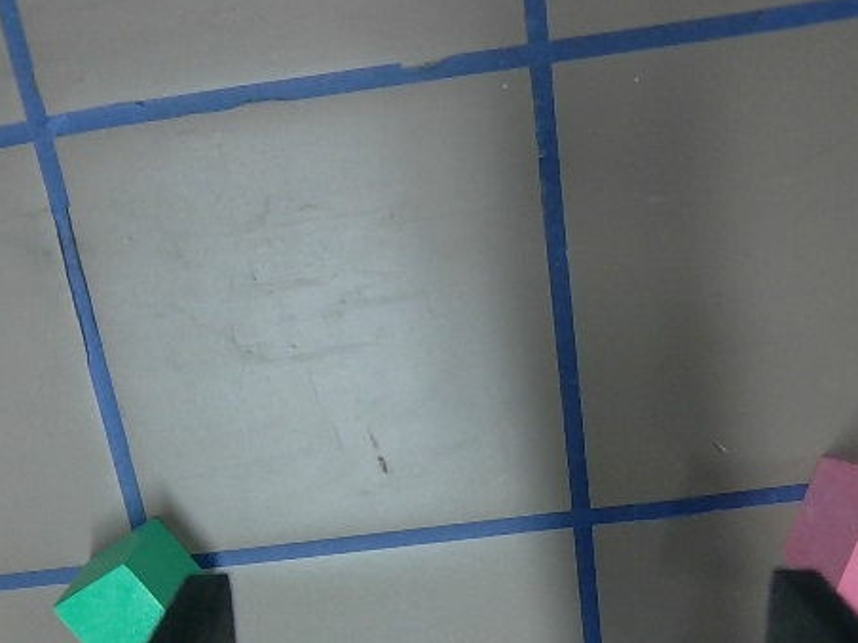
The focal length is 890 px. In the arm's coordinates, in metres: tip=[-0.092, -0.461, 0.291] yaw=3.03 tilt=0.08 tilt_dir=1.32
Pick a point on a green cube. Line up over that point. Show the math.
Green cube: at (120, 594)
Where the gripper would land: (477, 283)
Gap right in the picture ≈ -0.177 m
Gap up in the picture ≈ -0.144 m
Picture right, in the arm's axes = (cos(yaw), sin(yaw)) = (cos(3.03), sin(3.03)) = (-0.994, 0.111)
Picture up, in the arm's axes = (-sin(yaw), cos(yaw)) = (-0.111, -0.994)
Move = gap right × picture right + gap up × picture up = -0.177 × (-0.994, 0.111) + (-0.144) × (-0.111, -0.994) = (0.192, 0.123) m
New position = tip + move = (-0.092, -0.461) + (0.192, 0.123) = (0.100, -0.338) m
Distance to move = √(0.192² + 0.123²) = 0.228 m
Lined up before the move (within 0.02 m)? 0.228 ≥ 0.02, so no
